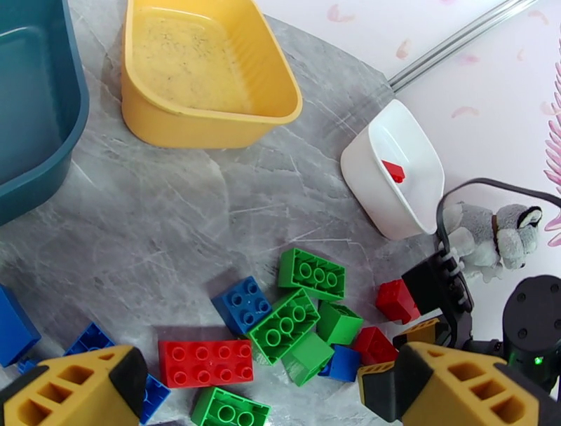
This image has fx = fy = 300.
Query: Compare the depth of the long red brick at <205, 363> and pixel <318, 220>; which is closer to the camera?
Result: The long red brick at <205, 363>
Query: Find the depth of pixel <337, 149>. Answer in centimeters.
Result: ~38.0 cm
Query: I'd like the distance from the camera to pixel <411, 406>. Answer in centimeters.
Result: ~7.4 cm
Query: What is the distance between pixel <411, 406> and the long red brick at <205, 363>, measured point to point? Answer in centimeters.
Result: ~13.7 cm
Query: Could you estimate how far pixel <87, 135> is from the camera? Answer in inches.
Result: ~7.6 in
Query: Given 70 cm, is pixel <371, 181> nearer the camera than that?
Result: Yes
